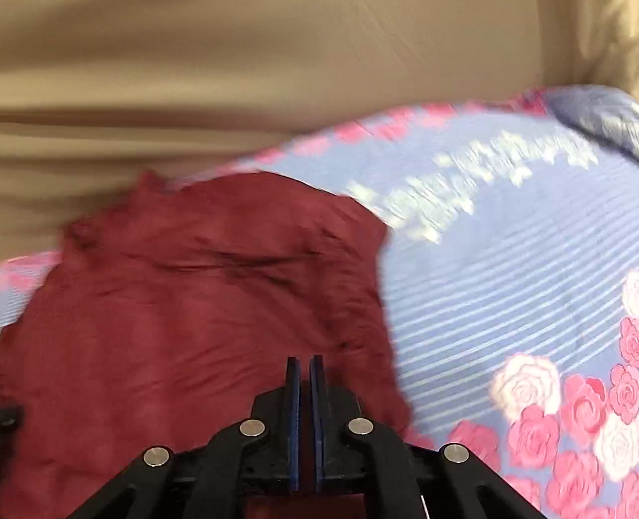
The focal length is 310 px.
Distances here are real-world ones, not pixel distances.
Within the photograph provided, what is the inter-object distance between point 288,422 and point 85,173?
39.4cm

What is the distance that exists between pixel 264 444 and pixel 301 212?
0.156 metres

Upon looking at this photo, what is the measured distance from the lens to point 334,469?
0.063m

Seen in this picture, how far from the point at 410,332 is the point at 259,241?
0.368ft

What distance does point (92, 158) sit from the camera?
11.06 inches

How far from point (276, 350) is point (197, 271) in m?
0.087

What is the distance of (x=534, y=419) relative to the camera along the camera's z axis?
4.60 inches

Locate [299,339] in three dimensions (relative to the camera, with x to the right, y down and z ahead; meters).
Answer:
(-0.010, 0.043, 0.162)

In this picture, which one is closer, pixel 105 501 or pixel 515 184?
pixel 105 501

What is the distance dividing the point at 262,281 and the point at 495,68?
0.354 metres

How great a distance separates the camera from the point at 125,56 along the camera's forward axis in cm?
20.8

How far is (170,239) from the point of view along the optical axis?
0.225 meters

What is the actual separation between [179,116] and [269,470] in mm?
326

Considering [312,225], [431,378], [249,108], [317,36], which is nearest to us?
[431,378]

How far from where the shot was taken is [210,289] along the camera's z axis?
19.1cm

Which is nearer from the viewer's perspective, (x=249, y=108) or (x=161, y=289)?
(x=161, y=289)

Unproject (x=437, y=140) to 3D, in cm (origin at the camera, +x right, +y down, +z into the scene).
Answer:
(11.2, -11.4, 26.0)

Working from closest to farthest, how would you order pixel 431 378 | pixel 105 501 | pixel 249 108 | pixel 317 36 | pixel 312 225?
pixel 105 501 → pixel 431 378 → pixel 312 225 → pixel 317 36 → pixel 249 108

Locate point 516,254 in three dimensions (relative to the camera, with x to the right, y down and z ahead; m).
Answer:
(0.132, -0.006, 0.175)

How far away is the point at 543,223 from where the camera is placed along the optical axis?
6.97 inches

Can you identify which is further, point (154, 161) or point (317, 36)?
point (154, 161)

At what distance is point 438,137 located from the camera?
0.263m

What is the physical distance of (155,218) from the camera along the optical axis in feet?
0.810
